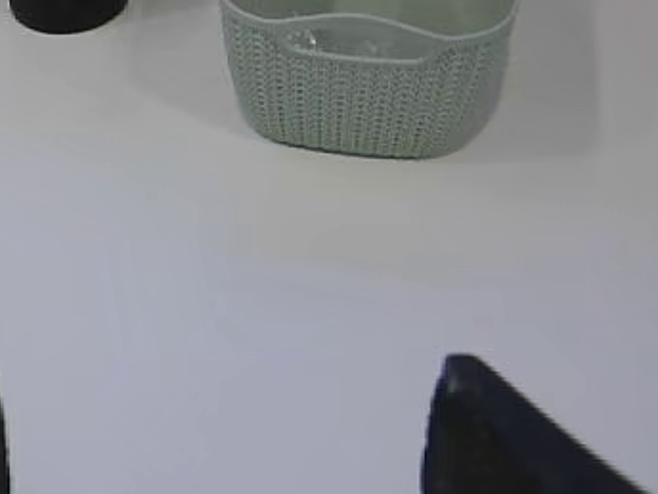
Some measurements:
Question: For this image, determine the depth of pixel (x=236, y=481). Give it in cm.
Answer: 38.2 centimeters

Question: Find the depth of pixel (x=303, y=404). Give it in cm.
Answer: 40.8 centimeters

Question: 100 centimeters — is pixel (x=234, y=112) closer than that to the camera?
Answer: yep

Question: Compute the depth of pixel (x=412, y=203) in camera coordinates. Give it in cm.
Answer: 49.1 centimeters

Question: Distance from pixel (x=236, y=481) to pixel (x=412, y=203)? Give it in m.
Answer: 0.178 meters

